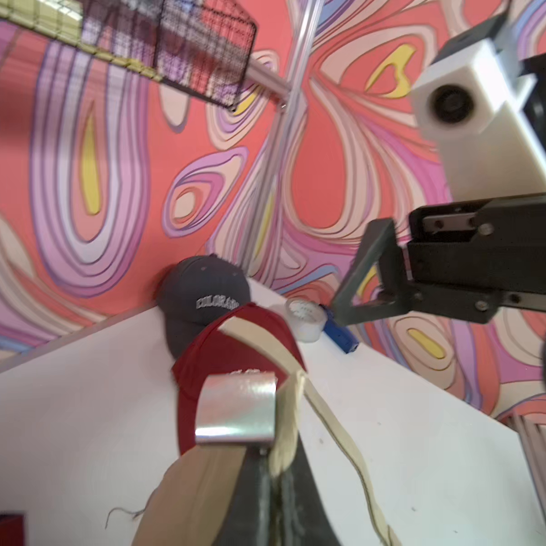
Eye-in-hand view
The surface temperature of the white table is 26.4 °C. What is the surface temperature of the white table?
26.4 °C
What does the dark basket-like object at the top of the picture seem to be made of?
Wire, probably metal
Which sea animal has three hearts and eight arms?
An octopus has three hearts and eight arms.
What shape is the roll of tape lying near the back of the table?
Round, like a ring
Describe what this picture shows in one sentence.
A robot gripper and a second robot arm are over a white table holding a grey cap, a red cap and a roll of tape, in front of walls with a colourful swirling pattern.
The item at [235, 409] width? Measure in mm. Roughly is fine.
Looks like 21 mm.
